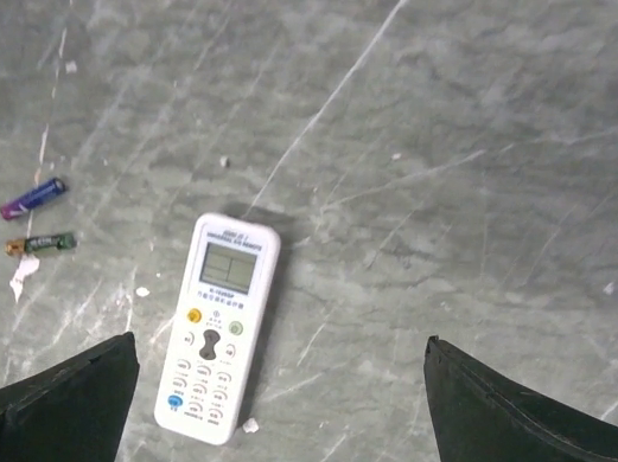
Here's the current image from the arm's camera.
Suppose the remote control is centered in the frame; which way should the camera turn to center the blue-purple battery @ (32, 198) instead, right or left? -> left
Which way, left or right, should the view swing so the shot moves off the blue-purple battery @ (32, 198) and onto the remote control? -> right
